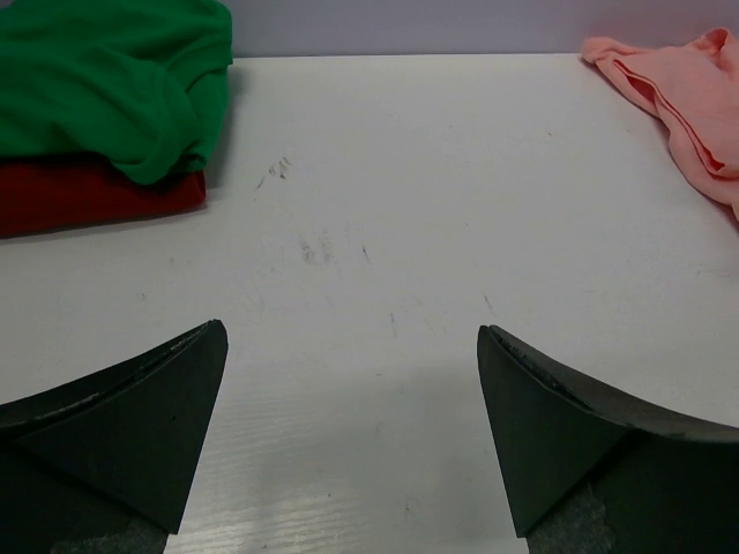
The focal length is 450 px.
Input: Which object, the bright green t-shirt at pixel [105, 81] or point [693, 134], has more distance to the camera?
Output: point [693, 134]
Input: Which one is closer to the lens, point [291, 480] or the folded red t-shirt at pixel [94, 196], in this image?
Output: point [291, 480]
Input: How far is point [284, 372] from me, looking through this camera in mm?
Output: about 249 mm
Input: How far into the scene is point [69, 534], counting from the camera in mm?
Output: about 75 mm
Input: Is point [232, 440] further back in the scene than point [558, 451]? Reply YES or NO.
Output: YES
